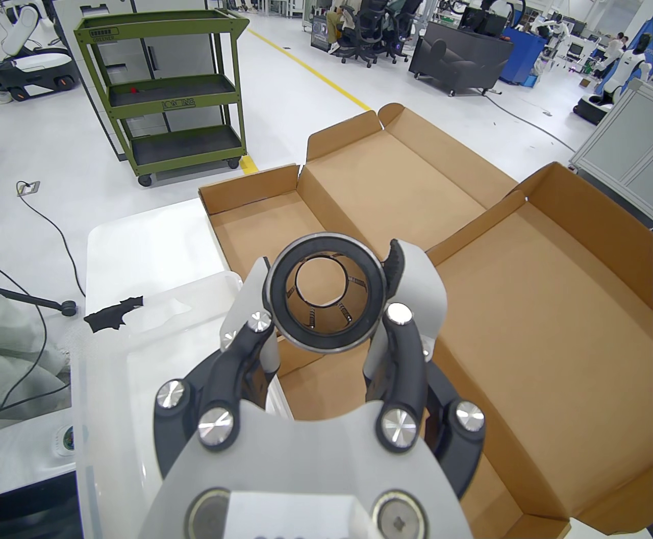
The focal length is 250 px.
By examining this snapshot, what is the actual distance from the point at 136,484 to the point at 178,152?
62.18 inches

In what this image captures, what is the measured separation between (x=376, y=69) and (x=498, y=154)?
1930 mm

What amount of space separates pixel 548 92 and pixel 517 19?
3.802 feet

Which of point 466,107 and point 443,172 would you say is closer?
point 443,172

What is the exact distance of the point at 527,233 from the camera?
29.2cm

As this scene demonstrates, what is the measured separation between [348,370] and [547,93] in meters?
4.888

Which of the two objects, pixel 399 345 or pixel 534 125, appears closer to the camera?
pixel 399 345

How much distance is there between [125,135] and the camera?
1277 mm

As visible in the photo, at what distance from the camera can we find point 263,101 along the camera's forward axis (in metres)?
2.124

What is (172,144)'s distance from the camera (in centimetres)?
145.5

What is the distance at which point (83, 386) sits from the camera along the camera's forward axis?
0.234 meters

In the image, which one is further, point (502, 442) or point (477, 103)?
point (477, 103)

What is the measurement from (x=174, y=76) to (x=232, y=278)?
1.655 metres

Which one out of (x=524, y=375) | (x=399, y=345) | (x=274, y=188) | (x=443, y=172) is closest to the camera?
(x=399, y=345)

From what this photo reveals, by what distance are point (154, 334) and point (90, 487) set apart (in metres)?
0.182

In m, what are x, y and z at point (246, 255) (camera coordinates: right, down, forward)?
(-0.134, -0.004, 0.444)

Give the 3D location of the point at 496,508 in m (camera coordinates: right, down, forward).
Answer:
(0.210, 0.298, 0.250)

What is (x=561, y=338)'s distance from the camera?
0.248 meters

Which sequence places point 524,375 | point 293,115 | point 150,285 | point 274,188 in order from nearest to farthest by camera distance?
1. point 524,375
2. point 150,285
3. point 274,188
4. point 293,115

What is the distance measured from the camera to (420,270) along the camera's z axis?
0.318ft

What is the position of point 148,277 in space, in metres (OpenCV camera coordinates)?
(-0.292, 0.035, 0.408)

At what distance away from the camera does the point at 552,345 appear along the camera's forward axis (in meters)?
0.250

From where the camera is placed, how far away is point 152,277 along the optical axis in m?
0.408
